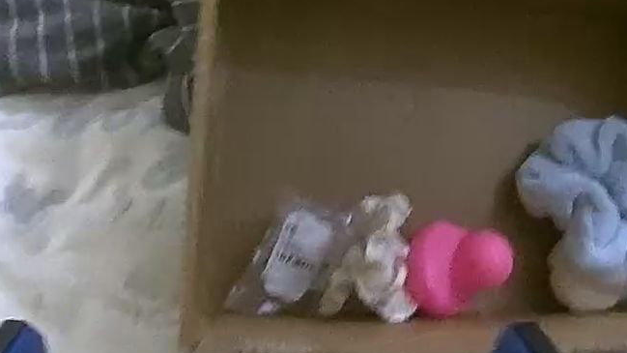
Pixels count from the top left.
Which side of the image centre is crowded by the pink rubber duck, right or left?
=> Right.
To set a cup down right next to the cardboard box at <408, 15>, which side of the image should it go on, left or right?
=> Right.
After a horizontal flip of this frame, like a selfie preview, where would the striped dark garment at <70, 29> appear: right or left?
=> Right.
